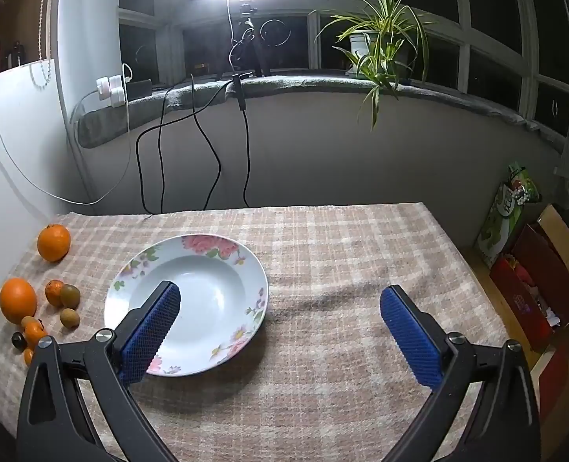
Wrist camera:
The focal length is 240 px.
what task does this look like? Probably putting fruit on a plate
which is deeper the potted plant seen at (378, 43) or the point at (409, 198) I'd go with the point at (409, 198).
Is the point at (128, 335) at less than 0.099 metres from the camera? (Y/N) Y
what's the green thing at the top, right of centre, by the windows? A potted plant with long trailing leaves
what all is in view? A floral plate, oranges and other small round fruit-like items on a checked cloth, black cables, a hanging plant, a green bag, a red box and two gripper fingers with blue pads.
